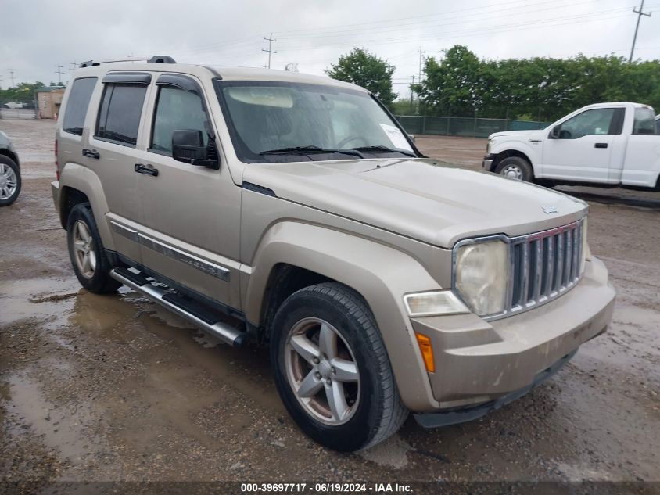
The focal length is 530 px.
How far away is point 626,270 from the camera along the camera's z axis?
6076 millimetres

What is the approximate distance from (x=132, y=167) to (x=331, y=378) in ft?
7.67

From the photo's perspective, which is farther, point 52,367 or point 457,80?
point 457,80

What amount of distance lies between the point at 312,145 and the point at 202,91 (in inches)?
31.3

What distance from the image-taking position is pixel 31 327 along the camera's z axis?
431 cm

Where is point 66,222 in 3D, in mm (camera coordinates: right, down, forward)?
(-2582, -245, 5228)

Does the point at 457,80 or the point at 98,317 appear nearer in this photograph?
the point at 98,317

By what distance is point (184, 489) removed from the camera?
2487 millimetres

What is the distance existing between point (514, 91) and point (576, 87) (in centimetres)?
427

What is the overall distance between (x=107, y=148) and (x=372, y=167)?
90.7 inches

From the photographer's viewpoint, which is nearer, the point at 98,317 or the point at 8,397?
the point at 8,397

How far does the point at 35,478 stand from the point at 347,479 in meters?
1.49

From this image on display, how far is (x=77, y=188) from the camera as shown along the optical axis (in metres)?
4.68

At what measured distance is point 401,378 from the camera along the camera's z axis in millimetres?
2320

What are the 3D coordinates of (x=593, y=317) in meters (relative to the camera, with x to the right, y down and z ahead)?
(1.37, 0.36, 2.77)

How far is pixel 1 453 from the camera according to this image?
273cm

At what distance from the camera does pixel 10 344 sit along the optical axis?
3994mm

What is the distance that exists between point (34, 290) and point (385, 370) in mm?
4158

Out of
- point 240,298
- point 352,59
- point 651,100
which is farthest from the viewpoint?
point 352,59

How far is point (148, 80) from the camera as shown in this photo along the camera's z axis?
4001 millimetres

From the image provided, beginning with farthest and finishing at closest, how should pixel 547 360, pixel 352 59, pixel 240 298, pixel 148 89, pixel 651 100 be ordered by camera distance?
pixel 352 59
pixel 651 100
pixel 148 89
pixel 240 298
pixel 547 360

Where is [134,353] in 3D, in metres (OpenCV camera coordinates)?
(-1.41, 0.76, 3.86)

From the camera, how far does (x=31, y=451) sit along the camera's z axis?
275 centimetres
